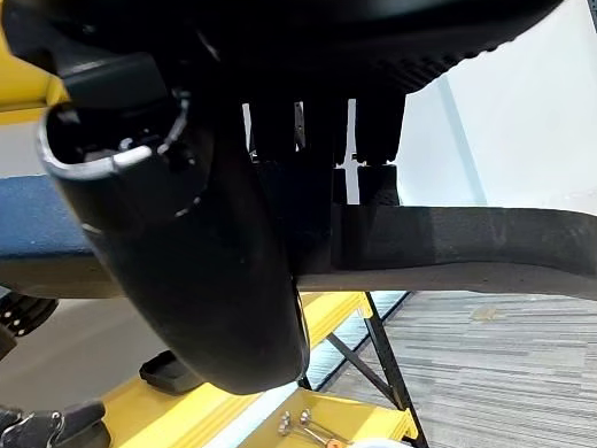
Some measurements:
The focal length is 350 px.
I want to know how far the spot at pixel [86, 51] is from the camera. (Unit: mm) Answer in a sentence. The depth is 48 mm.
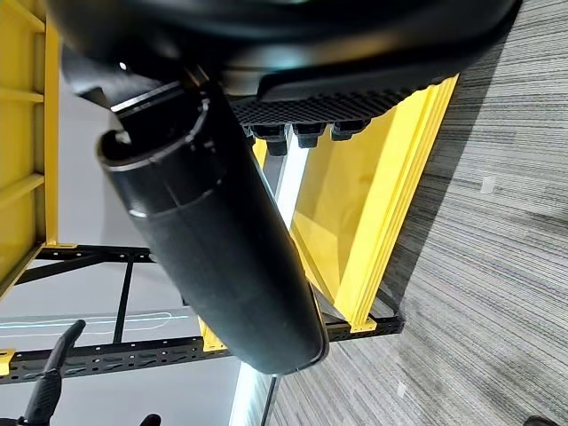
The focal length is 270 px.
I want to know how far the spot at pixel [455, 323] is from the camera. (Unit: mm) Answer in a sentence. The depth is 673 mm.
